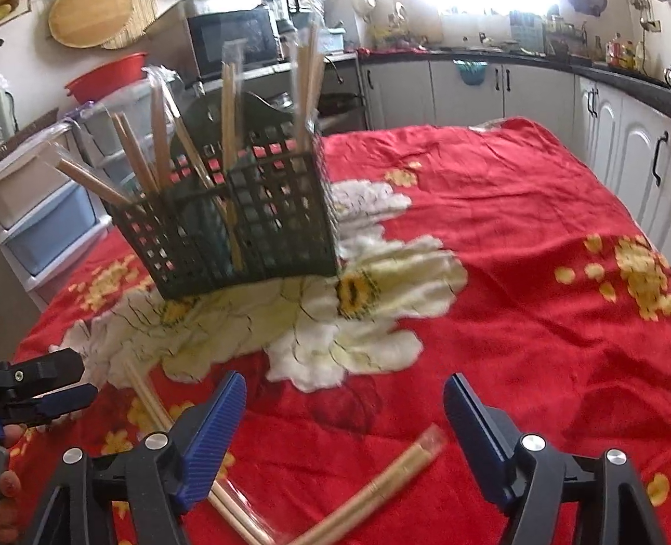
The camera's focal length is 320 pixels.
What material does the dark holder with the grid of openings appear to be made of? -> Plastic
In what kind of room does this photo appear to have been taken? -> A kitchen
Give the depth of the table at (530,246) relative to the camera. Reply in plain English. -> The table at (530,246) sits about 22.2 cm away.
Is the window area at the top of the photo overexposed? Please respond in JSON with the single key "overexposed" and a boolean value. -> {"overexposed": true}
